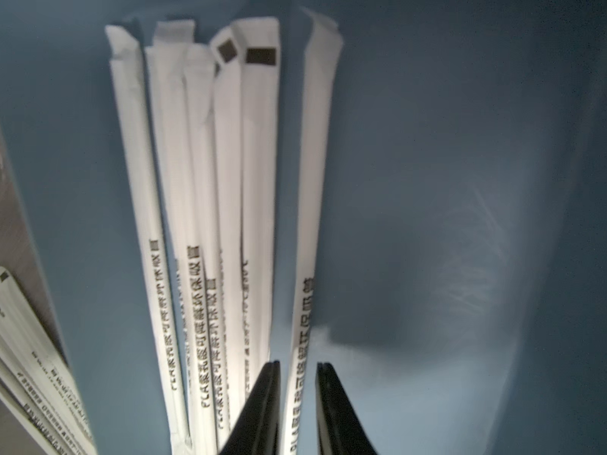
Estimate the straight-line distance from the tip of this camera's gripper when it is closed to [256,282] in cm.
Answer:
3.7

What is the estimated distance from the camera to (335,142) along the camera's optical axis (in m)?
0.083

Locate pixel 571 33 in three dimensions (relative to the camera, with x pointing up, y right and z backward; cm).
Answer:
(4.3, 6.4, -6.0)

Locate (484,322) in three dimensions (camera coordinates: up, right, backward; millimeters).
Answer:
(-30, 61, -86)

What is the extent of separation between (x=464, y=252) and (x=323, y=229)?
47 millimetres

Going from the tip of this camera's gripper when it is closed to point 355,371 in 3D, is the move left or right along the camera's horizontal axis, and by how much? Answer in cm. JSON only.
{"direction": "right", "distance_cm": 2.1}

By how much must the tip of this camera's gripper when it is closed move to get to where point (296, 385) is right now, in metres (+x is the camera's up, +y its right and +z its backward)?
(-0.016, -0.005, -0.021)

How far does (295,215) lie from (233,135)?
0.032 m

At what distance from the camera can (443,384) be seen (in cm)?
9.8

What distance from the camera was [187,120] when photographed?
0.087 meters

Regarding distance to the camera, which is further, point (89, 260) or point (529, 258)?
point (89, 260)

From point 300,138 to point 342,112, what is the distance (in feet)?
0.049

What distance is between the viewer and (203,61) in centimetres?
7.9

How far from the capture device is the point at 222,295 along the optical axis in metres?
0.109

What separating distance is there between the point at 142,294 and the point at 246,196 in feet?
0.242

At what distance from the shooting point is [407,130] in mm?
76

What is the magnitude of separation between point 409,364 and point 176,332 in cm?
10.6

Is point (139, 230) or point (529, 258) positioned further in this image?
point (139, 230)

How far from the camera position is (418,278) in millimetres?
90

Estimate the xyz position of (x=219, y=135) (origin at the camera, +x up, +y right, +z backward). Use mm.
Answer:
(28, -28, -85)

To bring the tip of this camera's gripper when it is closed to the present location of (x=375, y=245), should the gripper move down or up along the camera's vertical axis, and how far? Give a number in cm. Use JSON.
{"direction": "up", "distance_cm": 4.5}

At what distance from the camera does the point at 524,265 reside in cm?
7.7

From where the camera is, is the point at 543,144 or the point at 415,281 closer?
the point at 543,144

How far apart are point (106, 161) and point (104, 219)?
22 millimetres

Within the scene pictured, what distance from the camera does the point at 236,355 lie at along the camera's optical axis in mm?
115
